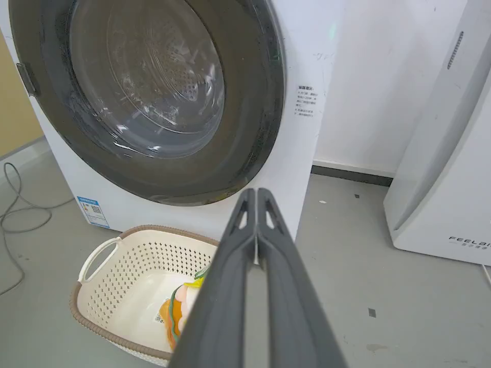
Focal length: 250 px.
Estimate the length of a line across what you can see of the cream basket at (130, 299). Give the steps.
Real size ≈ 24.6 cm
Edge pixels: (112, 343), (162, 227)
Apparent size = √((162 - 112)² + (343 - 227)²) = 126 px
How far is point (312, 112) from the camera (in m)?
0.391
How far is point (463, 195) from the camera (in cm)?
57.2
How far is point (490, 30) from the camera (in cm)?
42.3
